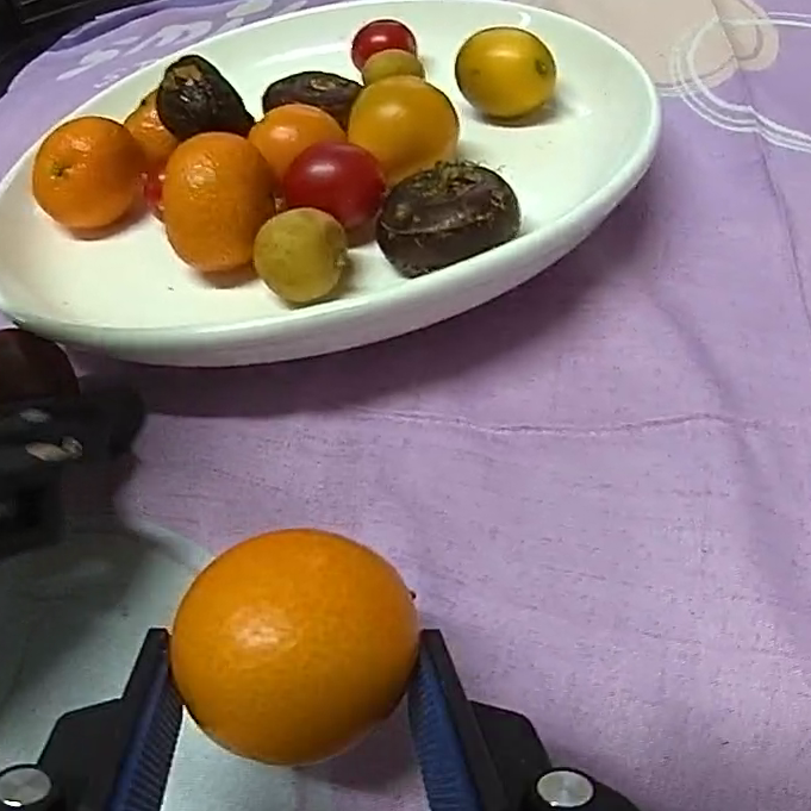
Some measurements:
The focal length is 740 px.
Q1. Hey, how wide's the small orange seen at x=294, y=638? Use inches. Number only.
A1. 1.5

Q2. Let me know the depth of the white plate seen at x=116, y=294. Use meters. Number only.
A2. 0.245

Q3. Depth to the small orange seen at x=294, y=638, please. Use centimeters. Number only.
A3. 10.4

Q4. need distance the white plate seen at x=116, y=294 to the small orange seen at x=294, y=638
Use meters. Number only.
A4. 0.176

